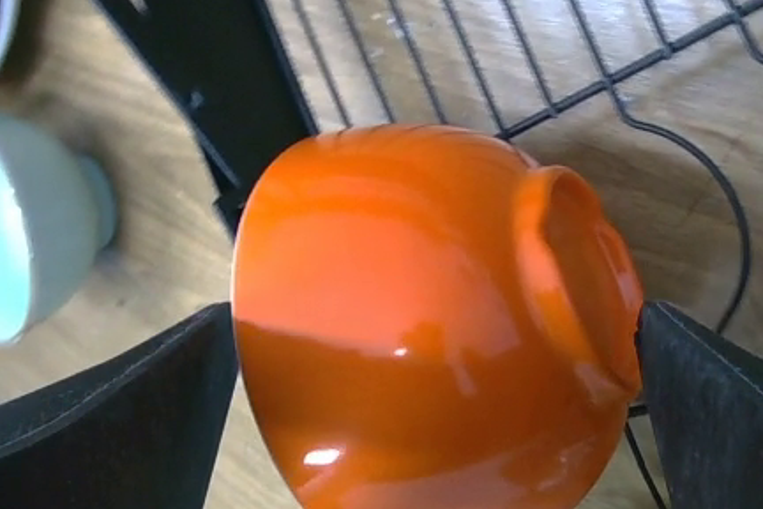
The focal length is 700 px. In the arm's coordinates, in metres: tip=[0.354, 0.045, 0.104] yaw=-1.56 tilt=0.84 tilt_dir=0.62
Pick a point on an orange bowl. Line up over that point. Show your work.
Orange bowl: pixel (437, 297)
Where the gripper would land: (435, 318)
Error right in the image: about 0.009 m
Error up in the image: about 0.010 m
Image right, in the arm's axes = (cos(yaw), sin(yaw)) = (cos(-1.56), sin(-1.56)) = (0.011, -1.000)
Image up, in the arm's axes = (-sin(yaw), cos(yaw)) = (1.000, 0.011)
Move = error right * image right + error up * image up = 0.009 * (0.011, -1.000) + 0.010 * (1.000, 0.011) = (0.010, -0.009) m
Goal = tip + move = (0.354, 0.045) + (0.010, -0.009) = (0.364, 0.036) m
Distance to move = sqrt(0.010^2 + (-0.009)^2) = 0.013 m
Already lined up (within 0.02 m)? 0.013 < 0.02, so yes
